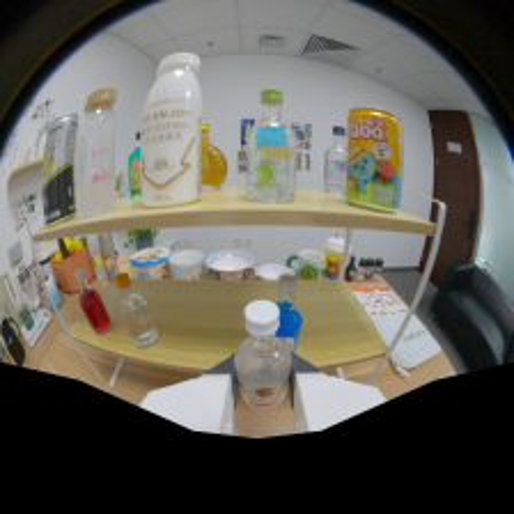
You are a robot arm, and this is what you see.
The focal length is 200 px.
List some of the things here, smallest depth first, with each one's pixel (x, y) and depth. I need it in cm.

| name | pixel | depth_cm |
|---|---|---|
| clear bottle with green cap | [271, 141] | 12.6 |
| yellow drink can | [375, 168] | 12.8 |
| glass bottle with cork | [134, 310] | 18.9 |
| blue liquid bottle | [290, 320] | 19.2 |
| red liquid bottle | [92, 304] | 19.4 |
| yellow glass bottle | [214, 164] | 22.9 |
| green and white mug | [308, 265] | 62.4 |
| white bowl | [230, 265] | 64.0 |
| white bowl | [269, 271] | 68.0 |

